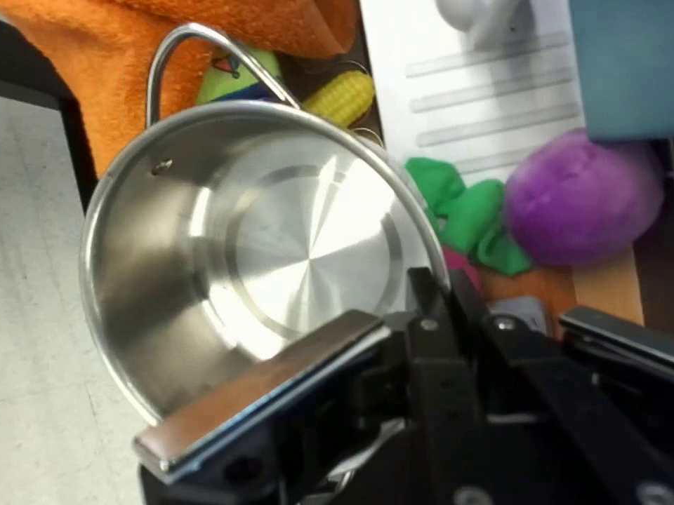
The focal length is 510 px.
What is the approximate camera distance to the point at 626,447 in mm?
75

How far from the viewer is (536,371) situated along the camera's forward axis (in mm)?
98

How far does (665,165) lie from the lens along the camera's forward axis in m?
0.22

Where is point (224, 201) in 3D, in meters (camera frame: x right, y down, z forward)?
(-0.044, -0.020, 0.203)

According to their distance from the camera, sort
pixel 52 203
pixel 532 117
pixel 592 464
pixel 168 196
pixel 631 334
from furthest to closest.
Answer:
pixel 52 203 > pixel 532 117 > pixel 168 196 > pixel 631 334 > pixel 592 464

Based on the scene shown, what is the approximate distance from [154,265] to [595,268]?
0.21 meters

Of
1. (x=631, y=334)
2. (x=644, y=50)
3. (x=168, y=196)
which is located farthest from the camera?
(x=168, y=196)

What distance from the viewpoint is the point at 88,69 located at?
268 mm

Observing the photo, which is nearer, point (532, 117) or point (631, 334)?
point (631, 334)

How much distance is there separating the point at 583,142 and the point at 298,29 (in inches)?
6.02

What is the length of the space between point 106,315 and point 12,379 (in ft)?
2.98

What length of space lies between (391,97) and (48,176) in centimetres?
79.4

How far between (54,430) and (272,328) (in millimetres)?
903

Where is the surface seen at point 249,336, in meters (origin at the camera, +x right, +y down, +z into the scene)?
(-0.035, 0.034, 0.212)

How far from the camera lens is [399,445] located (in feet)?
0.28

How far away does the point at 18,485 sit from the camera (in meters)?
0.95

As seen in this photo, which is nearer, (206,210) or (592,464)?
(592,464)

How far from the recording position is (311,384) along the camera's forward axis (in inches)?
4.05

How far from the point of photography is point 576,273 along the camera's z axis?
266 millimetres

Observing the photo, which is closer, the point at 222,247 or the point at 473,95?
the point at 222,247

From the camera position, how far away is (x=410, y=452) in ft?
0.28

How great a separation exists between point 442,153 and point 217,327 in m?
0.14

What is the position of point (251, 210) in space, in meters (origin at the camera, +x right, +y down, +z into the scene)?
(-0.033, -0.016, 0.203)
